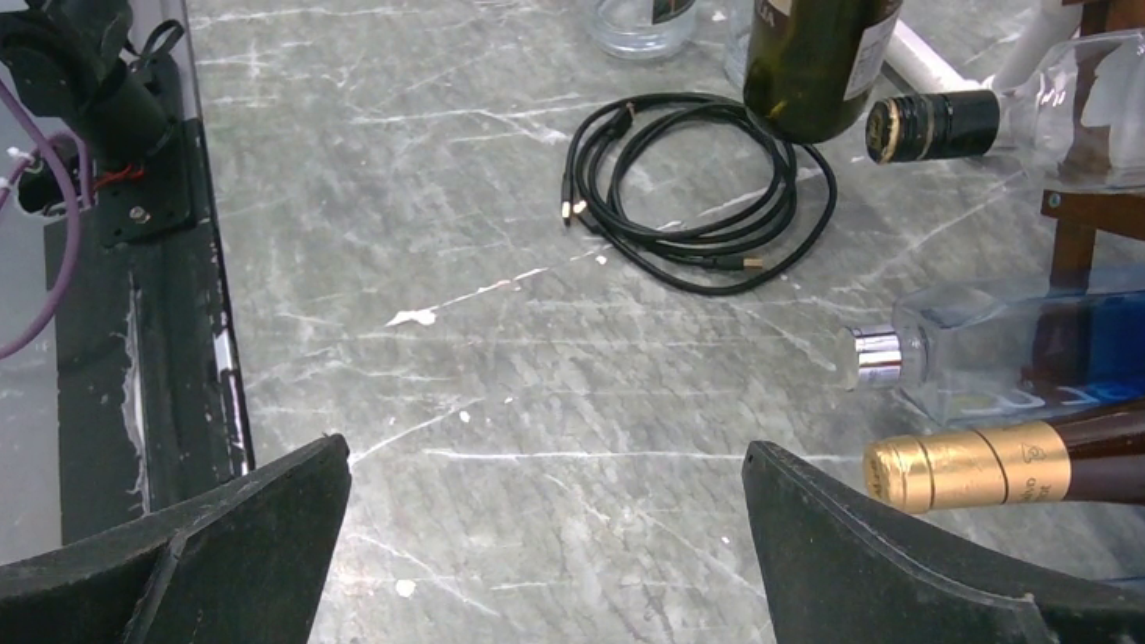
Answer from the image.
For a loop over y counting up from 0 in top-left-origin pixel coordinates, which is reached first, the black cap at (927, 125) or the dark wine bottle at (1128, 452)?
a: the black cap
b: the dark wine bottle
a

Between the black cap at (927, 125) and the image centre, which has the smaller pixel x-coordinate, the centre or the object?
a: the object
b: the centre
b

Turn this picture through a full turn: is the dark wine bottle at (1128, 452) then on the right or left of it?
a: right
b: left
a

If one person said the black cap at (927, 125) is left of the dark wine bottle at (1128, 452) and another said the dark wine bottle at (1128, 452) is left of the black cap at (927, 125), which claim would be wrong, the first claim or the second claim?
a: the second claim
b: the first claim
a

